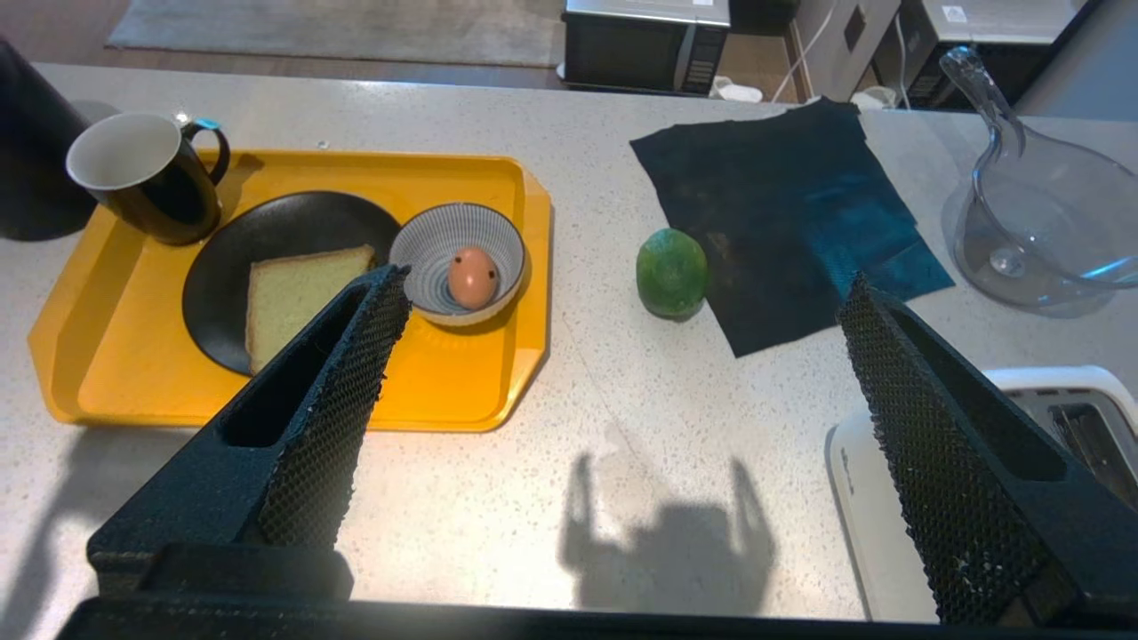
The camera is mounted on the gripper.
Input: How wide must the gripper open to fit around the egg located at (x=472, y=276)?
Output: Around 4.8 cm, I'd say.
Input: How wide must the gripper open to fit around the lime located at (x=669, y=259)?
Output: Around 6.0 cm, I'd say.
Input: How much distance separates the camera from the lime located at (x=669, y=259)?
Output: I'd estimate 49.4 cm.
